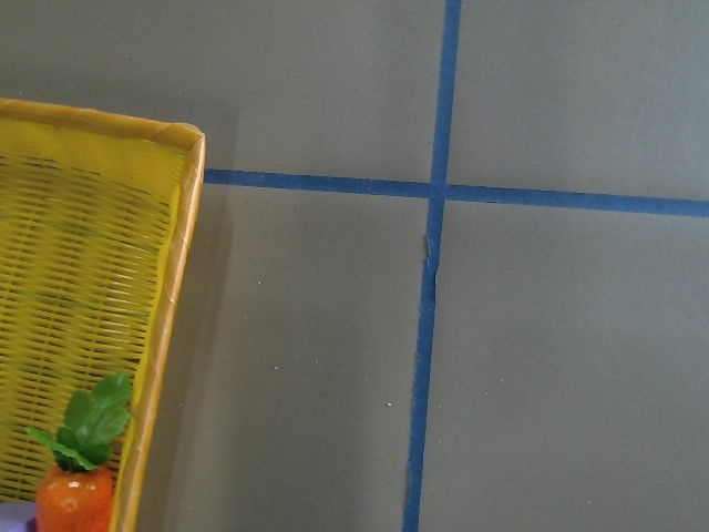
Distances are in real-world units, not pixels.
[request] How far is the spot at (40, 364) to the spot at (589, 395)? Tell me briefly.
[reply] approx 36.0 cm
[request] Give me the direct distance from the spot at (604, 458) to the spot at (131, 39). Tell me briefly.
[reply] 41.9 cm or so.
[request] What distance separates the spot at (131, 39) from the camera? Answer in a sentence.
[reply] The depth is 35.6 cm.
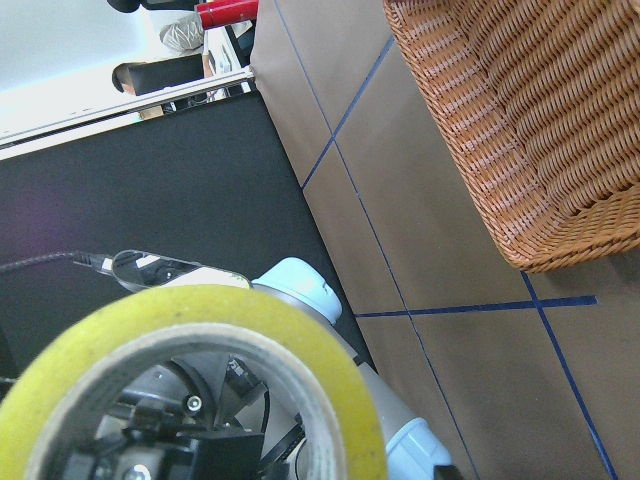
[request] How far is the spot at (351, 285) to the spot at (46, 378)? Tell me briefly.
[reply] approx 111.6 cm
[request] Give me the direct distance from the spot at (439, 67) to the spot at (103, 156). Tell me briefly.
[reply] 106.4 cm or so.
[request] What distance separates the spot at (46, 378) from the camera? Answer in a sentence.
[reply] The depth is 14.7 cm.
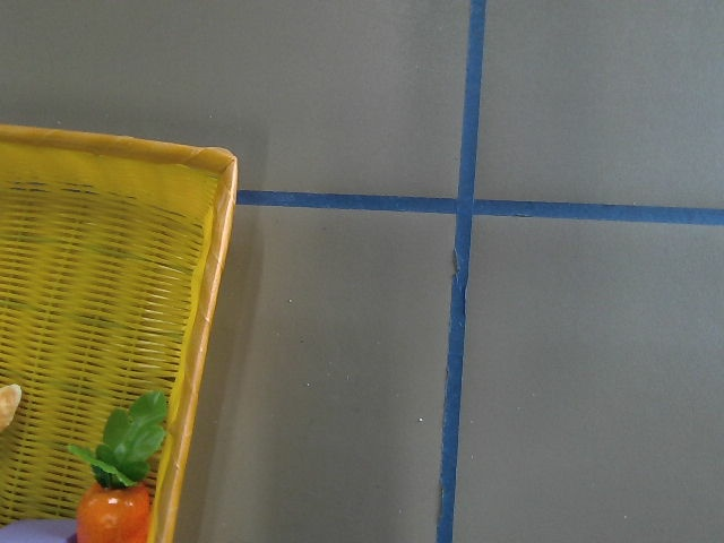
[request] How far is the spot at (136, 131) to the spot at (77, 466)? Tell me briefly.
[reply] approx 23.8 cm
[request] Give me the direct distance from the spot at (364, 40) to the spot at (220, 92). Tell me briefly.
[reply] 10.8 cm or so.
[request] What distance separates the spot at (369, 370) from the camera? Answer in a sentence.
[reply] The depth is 34.6 cm.
